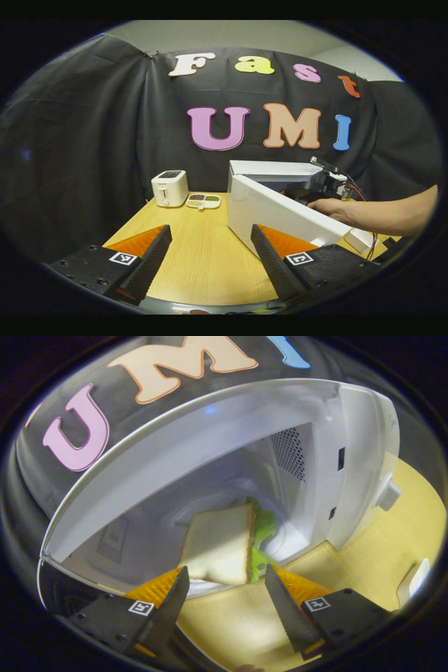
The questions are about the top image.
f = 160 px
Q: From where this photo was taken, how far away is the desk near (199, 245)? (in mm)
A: That's 400 mm.
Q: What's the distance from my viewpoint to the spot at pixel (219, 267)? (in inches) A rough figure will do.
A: The spot at pixel (219, 267) sits about 12 in away.
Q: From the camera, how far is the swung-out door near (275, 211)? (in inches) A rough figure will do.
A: It's roughly 11 in from the lens.
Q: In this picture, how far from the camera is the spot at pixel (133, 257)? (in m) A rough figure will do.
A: That's 0.07 m.
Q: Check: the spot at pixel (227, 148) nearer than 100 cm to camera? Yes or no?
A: Yes.
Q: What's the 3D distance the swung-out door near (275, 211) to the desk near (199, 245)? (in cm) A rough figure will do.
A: The distance is about 27 cm.
